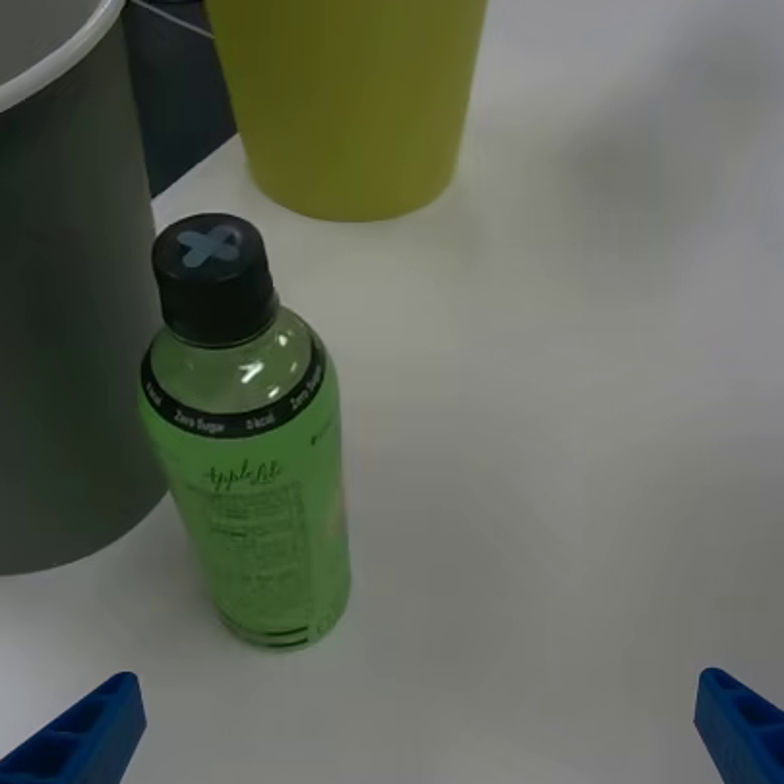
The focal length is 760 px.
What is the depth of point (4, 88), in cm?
19.9
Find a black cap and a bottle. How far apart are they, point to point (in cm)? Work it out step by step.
Black cap: pixel (210, 281), depth ≈ 19.4 cm
Bottle: pixel (244, 419), depth ≈ 22.1 cm
Offset in the image plane ≈ 3.3 cm
Depth offset = 22.1 - 19.4 = 2.7 cm
Total distance = sqrt(offset in the image plane^2 + depth offset^2) = sqrt(3.3^2 + 2.7^2) = 4.3 cm
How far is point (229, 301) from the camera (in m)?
0.199
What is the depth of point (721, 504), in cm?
40.9
